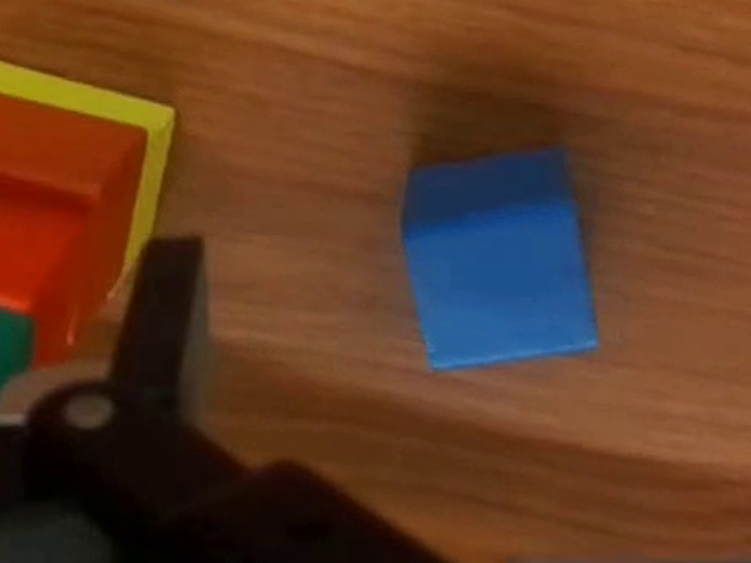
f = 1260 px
Edge to edge, the blue block at <488, 210> spans 30 mm.
